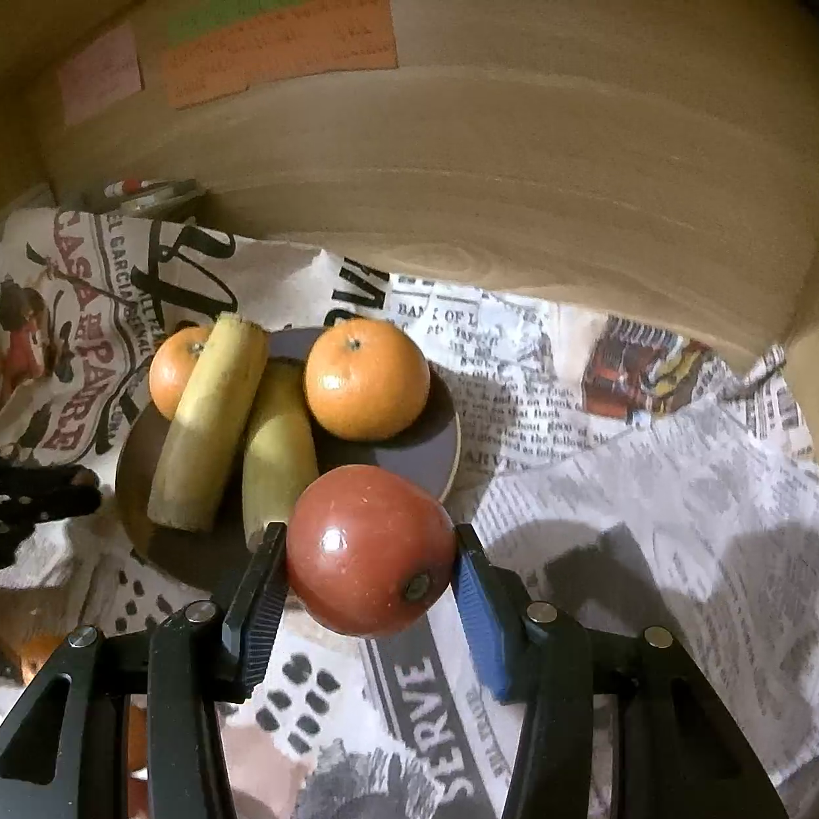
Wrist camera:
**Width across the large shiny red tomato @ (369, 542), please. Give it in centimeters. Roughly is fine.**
4 cm

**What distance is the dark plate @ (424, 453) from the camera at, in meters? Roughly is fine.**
0.21 m

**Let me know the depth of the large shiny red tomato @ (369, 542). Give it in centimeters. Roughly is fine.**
9 cm

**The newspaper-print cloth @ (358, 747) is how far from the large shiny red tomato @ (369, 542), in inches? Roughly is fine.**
4 in

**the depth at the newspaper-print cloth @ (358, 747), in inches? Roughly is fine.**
5 in

